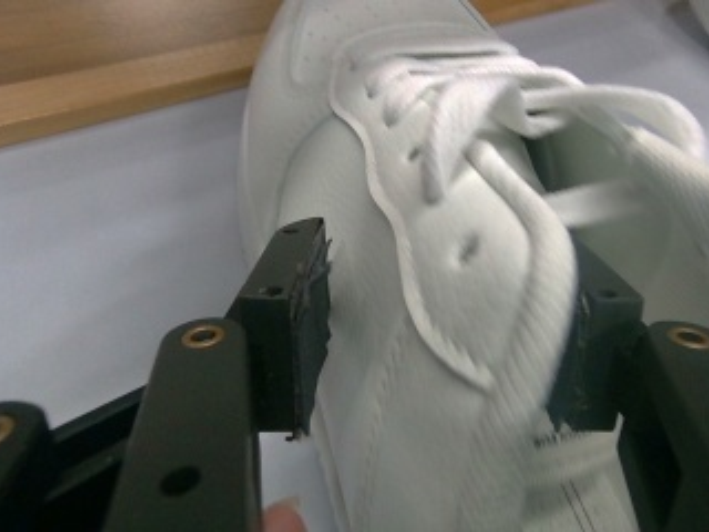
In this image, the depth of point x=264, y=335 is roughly 80 mm.
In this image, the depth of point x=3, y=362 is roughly 149 mm.
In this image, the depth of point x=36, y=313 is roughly 157 mm.
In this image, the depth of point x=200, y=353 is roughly 72 mm.
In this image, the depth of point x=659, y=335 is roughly 69 mm.
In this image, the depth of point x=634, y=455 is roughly 68 mm.
